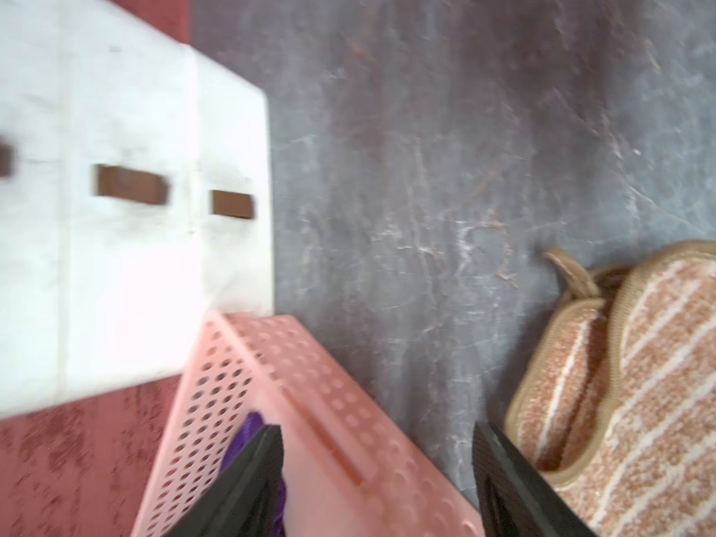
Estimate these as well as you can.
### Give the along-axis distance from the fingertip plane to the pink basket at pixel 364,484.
Approximately 3.0 centimeters.

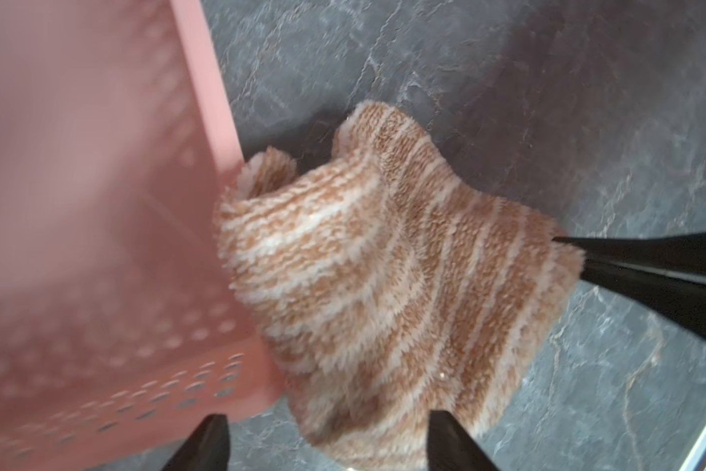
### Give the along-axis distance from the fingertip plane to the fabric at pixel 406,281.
Approximately 5.7 centimeters.

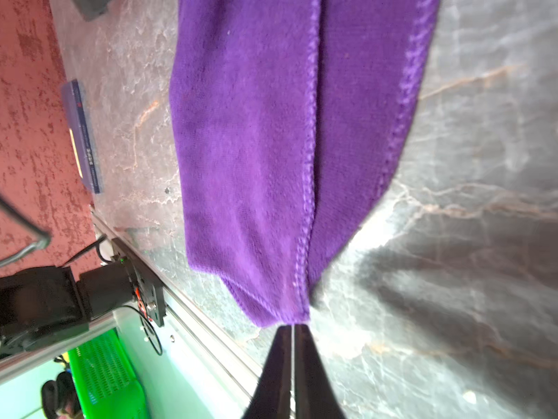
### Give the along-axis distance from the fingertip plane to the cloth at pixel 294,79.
Approximately 5.0 centimeters.

